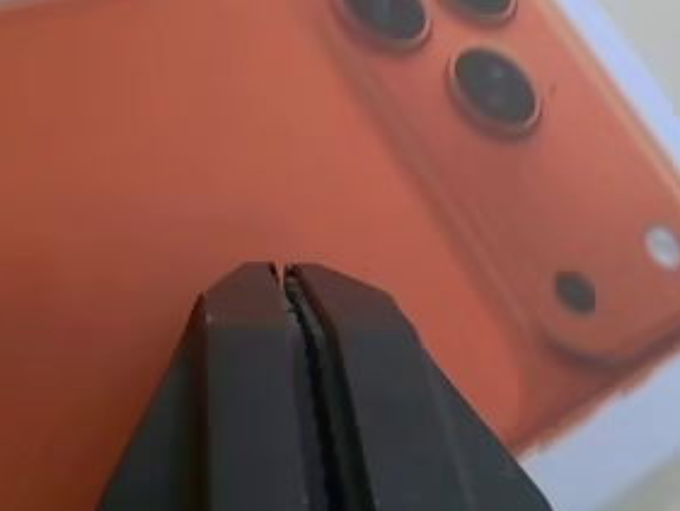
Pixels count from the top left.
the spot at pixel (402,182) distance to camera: 13.8 centimeters
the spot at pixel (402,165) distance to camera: 13.9 centimeters
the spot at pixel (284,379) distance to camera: 7.1 centimeters
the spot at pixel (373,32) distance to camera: 15.0 centimeters
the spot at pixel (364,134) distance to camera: 13.9 centimeters
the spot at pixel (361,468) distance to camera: 6.5 centimeters
